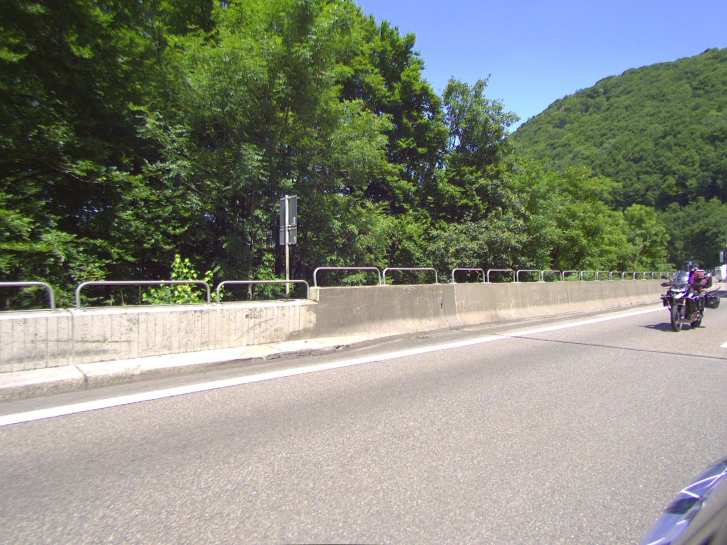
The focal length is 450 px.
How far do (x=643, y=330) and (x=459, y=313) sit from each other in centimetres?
447

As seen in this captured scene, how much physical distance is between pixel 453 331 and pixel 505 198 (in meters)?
14.6

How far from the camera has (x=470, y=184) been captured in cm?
2490

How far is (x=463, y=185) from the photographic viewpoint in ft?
83.2

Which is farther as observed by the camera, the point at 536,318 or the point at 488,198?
the point at 488,198

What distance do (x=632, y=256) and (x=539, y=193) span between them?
21.6 metres

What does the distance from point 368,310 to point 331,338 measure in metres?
1.38

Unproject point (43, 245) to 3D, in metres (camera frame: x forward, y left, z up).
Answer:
(9.39, 6.97, 0.57)

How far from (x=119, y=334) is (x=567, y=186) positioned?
3281 centimetres

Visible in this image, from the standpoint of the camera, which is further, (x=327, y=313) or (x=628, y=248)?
(x=628, y=248)

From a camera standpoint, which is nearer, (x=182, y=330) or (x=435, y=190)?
(x=182, y=330)

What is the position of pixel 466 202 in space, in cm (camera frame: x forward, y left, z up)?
(2495, -558, 365)

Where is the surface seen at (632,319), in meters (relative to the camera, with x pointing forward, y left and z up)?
(14.79, -8.40, -1.42)

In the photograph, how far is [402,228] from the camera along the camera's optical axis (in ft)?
78.8

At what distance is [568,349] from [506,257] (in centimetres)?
1398

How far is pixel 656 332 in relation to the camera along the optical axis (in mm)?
11328

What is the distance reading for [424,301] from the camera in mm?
11459

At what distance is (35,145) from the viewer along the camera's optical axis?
31.2 feet

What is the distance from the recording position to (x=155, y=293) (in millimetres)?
10426

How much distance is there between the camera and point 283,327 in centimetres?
843

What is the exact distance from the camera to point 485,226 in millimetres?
22695

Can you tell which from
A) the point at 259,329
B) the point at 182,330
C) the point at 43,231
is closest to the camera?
the point at 182,330

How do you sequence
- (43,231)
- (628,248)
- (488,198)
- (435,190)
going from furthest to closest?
1. (628,248)
2. (488,198)
3. (435,190)
4. (43,231)
